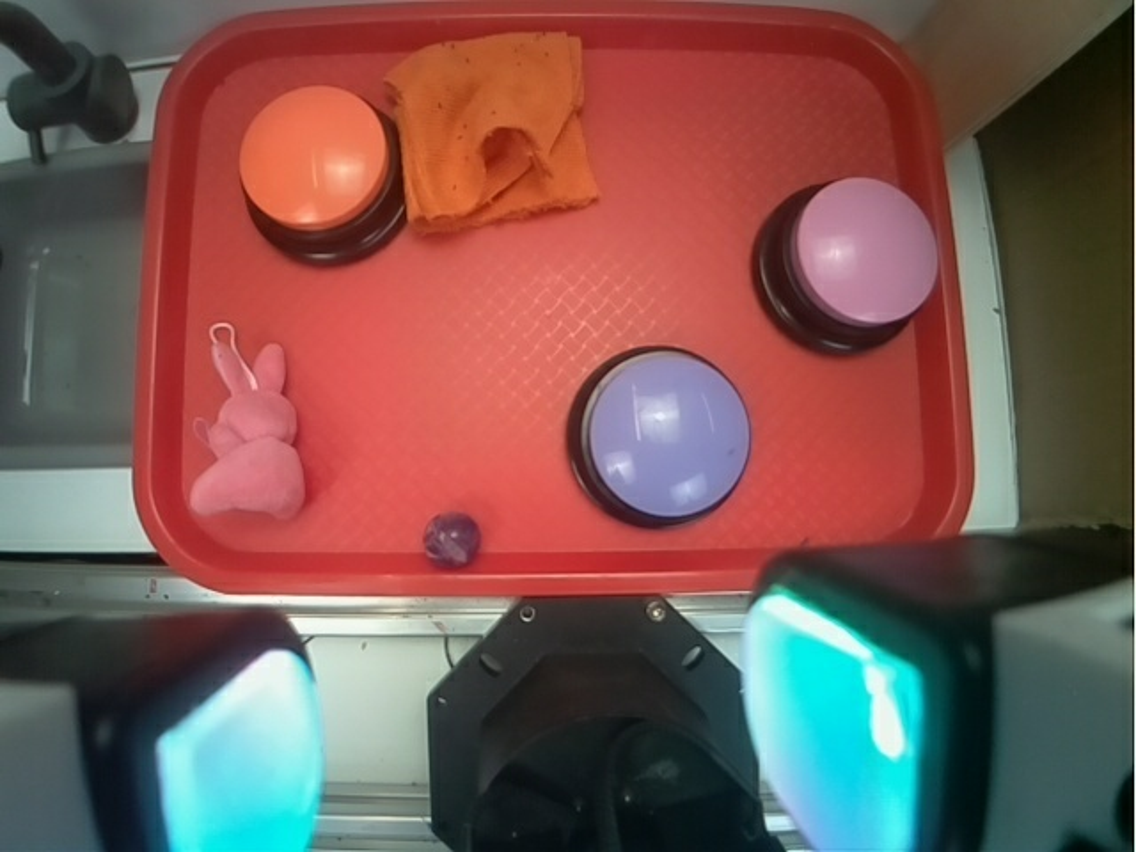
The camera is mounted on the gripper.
1. The purple button at pixel column 664, row 425 width?
A) 16.1 cm
B) 7.9 cm
B
